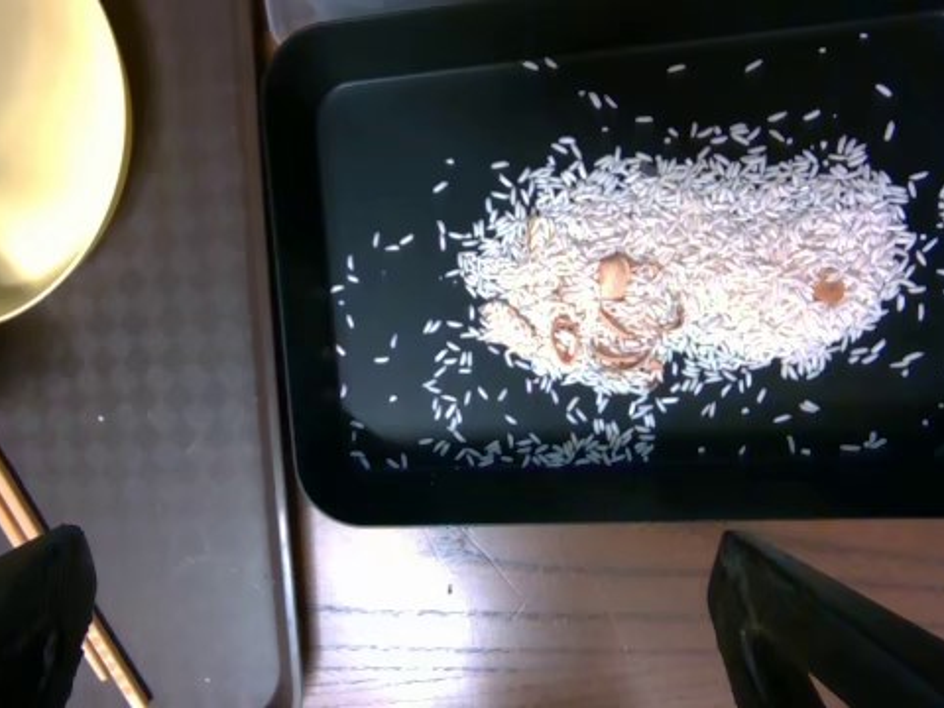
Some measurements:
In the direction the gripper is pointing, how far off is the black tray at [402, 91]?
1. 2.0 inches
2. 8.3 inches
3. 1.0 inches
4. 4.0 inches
2
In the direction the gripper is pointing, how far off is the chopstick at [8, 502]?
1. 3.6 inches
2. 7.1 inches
2
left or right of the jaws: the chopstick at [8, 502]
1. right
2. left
2
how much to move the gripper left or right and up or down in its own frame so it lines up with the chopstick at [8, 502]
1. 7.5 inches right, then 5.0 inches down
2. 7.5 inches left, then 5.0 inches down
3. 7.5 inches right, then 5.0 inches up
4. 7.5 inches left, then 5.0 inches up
2
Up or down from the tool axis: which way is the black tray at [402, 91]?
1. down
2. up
2
